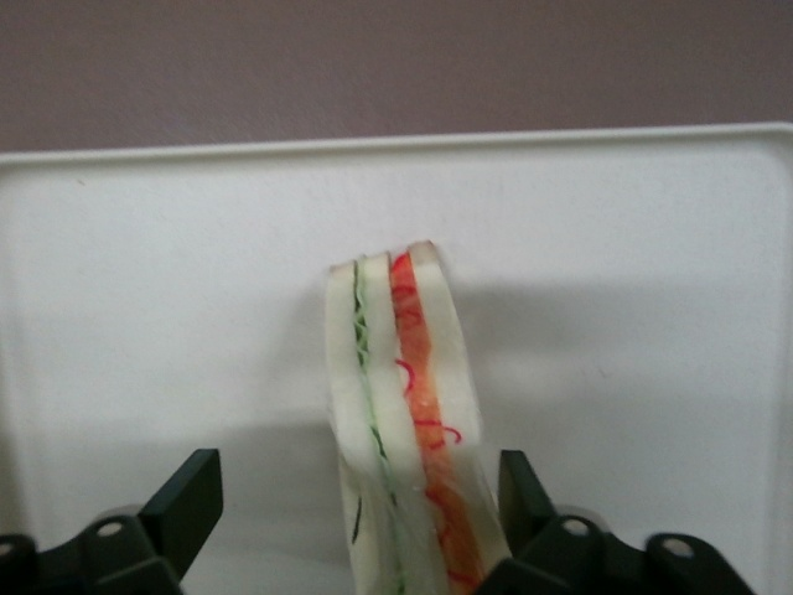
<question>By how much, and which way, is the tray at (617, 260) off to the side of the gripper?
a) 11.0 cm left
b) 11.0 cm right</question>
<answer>b</answer>
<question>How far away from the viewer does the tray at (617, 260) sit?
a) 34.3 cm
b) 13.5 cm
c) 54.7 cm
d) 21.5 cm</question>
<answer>d</answer>
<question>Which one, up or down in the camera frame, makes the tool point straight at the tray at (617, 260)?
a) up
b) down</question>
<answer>a</answer>
